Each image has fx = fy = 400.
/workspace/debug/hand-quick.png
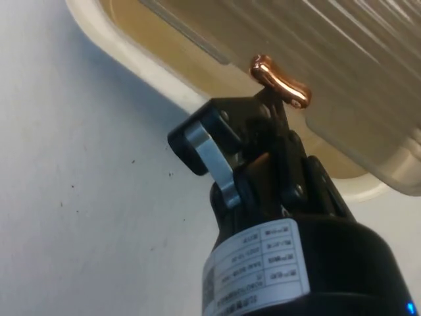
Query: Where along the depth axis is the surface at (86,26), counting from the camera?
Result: 11.8in, roughly.
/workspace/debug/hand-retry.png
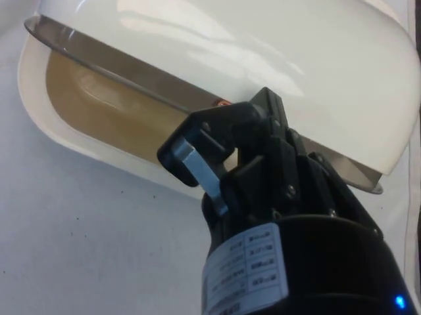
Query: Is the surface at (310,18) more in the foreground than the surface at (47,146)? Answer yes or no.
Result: Yes
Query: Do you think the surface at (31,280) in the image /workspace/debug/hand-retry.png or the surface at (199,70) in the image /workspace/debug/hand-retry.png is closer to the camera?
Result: The surface at (199,70) in the image /workspace/debug/hand-retry.png is closer to the camera.
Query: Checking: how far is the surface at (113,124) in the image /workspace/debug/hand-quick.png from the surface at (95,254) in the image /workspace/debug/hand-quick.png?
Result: Best guess: 6.2in.
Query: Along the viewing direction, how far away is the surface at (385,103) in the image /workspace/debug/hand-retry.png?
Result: Depth: 11.8in.
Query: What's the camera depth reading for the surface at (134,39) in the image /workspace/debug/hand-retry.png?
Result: About 9.9in.
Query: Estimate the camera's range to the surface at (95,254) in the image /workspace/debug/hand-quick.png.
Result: 18.8in.
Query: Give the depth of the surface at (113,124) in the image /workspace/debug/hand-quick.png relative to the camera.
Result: 17.7in from the camera.
